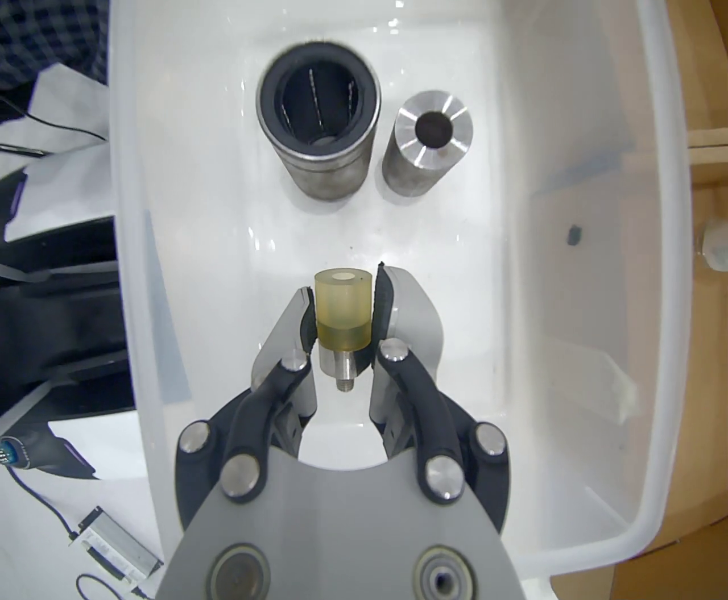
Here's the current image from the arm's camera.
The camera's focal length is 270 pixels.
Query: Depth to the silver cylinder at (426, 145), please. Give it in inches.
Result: 5.2 in
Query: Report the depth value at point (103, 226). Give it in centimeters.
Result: 41.8 cm
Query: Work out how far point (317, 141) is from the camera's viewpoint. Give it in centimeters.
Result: 16.7 cm
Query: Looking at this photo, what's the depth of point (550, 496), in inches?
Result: 7.4 in
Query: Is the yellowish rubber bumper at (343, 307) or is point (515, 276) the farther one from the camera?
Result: point (515, 276)
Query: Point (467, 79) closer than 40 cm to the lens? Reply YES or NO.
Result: YES
